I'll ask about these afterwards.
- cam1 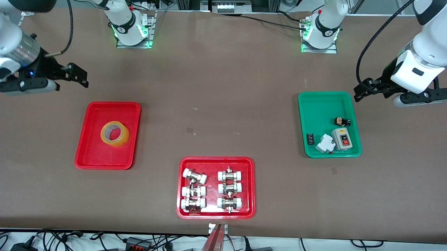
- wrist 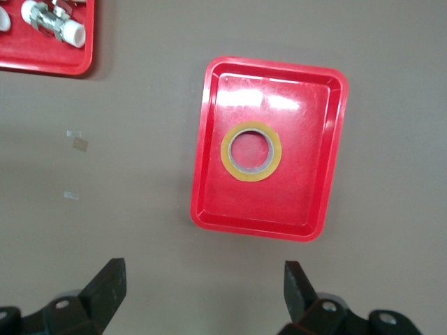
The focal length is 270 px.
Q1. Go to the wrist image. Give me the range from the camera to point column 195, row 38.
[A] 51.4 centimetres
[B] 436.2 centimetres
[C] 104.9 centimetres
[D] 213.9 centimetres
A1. A

